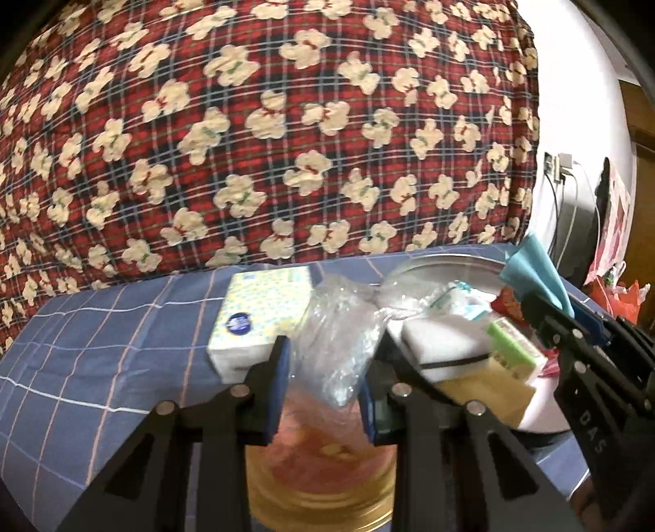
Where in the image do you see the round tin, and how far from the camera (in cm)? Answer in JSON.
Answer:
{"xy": [324, 487], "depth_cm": 8.9}

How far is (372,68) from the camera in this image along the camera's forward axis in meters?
0.30

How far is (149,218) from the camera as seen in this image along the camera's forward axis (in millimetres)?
320

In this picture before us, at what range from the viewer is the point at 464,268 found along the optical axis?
0.31 meters

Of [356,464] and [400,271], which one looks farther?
[400,271]

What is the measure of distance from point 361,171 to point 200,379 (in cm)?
38.4

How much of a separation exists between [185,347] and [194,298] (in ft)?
0.34

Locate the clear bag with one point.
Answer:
(340, 348)

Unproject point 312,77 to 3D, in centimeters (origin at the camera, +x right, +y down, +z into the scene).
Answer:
(-1.2, -30.1, 28.2)

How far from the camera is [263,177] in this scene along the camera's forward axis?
0.35 metres

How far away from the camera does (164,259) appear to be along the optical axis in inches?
14.42

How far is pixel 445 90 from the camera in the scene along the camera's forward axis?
340 mm

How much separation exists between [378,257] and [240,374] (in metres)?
0.34

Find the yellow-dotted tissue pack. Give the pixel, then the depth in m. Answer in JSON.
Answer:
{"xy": [262, 315], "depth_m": 0.213}

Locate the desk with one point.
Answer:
[102,360]

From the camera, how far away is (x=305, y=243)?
0.44 metres

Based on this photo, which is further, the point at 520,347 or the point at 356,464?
the point at 520,347

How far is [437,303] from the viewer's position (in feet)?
0.81

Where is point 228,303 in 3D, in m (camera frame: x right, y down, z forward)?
(-0.090, 0.023, 0.233)

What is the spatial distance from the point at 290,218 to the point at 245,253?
3.92 inches
